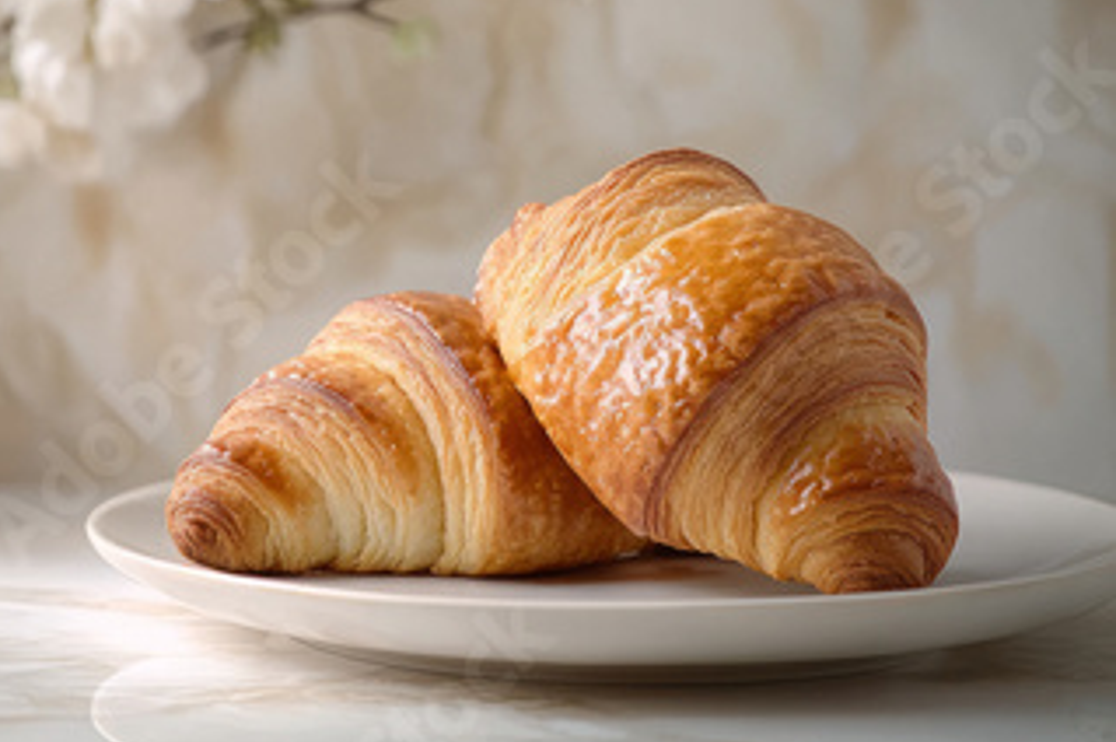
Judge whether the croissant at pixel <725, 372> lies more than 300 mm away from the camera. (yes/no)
yes
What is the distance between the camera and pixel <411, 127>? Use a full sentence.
The picture puts pixel <411, 127> at a depth of 933 mm.
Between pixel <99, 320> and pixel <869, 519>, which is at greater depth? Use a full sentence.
Between pixel <99, 320> and pixel <869, 519>, the one lying at greater depth is pixel <99, 320>.
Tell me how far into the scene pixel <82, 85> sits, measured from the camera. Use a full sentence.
From the viewpoint of this photo, pixel <82, 85> is 899 mm away.
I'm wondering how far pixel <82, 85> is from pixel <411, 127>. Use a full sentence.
Measured point to point, pixel <411, 127> and pixel <82, 85> are 107 mm apart.
